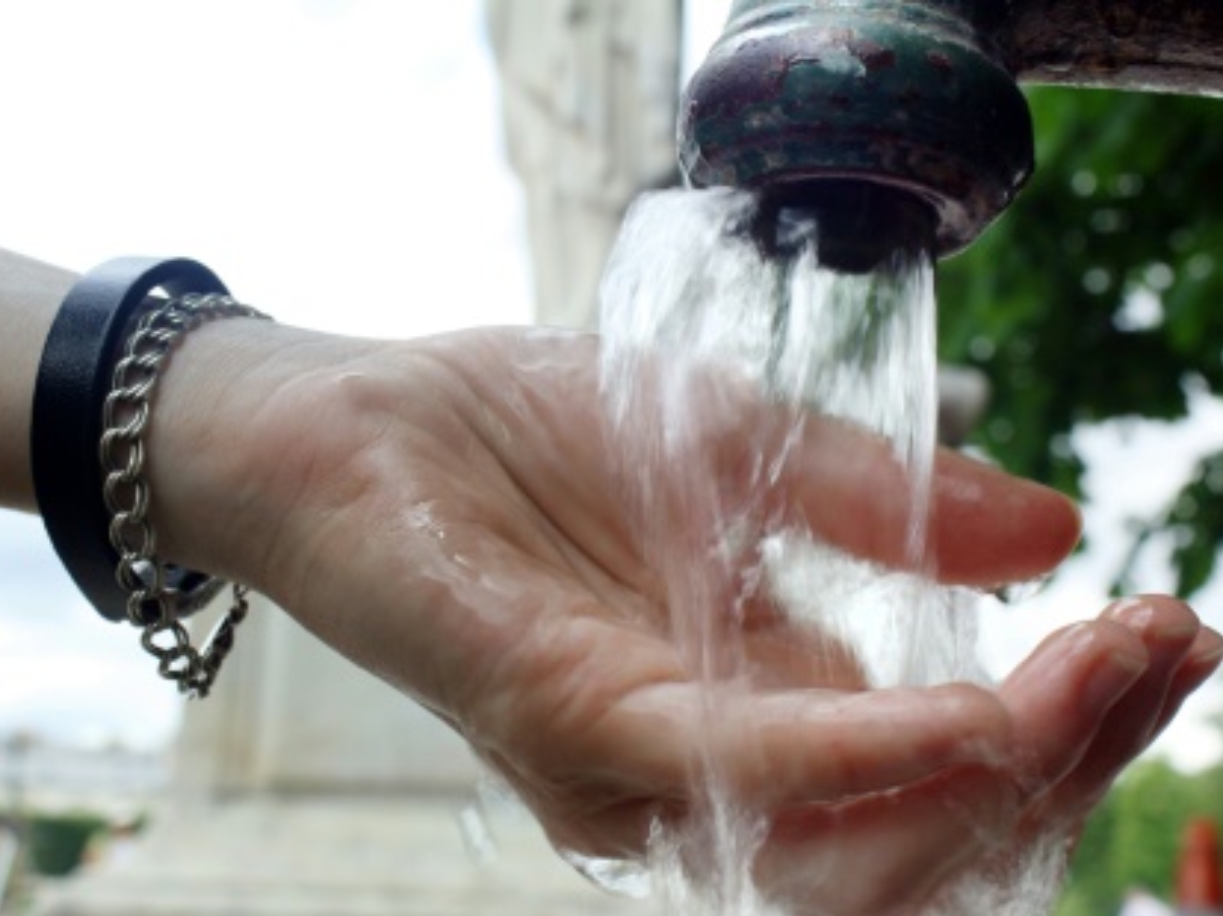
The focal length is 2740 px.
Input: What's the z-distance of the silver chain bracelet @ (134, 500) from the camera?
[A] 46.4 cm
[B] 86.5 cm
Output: A
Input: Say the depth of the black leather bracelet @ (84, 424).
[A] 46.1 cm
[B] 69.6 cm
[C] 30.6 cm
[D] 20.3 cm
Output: A
